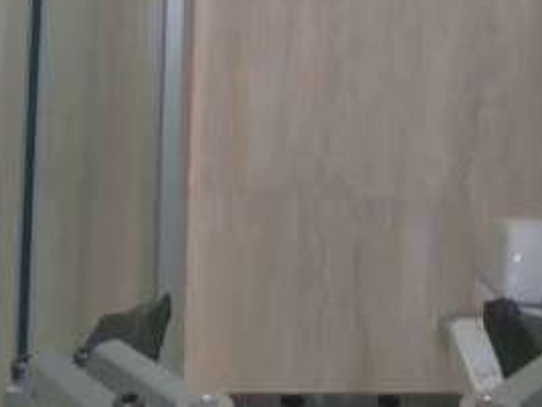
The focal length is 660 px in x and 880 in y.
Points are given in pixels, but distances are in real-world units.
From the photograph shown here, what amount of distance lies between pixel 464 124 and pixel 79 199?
491mm

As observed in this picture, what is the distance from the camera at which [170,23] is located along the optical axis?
831 millimetres

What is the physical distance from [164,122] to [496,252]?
42.6cm

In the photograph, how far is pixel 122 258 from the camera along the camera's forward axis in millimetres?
799

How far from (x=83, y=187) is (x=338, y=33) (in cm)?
38.1

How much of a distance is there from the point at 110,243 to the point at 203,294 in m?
0.16

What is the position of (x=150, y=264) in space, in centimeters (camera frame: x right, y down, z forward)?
(-15.6, 5.6, 86.0)

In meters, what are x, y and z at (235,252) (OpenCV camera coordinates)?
(-0.048, 0.045, 0.876)

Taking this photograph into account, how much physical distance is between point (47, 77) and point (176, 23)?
34.8cm

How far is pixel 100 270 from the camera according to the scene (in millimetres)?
746

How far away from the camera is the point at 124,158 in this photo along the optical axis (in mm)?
780

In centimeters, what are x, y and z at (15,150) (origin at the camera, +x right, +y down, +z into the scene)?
(-18.0, -2.9, 46.7)

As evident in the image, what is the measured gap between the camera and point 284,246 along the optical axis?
2.857 ft

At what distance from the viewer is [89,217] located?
2.249 ft

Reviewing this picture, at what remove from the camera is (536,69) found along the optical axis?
846 millimetres

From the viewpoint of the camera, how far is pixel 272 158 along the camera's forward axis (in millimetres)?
874

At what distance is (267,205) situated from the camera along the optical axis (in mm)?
873

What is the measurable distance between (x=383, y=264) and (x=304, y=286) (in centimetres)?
10.5
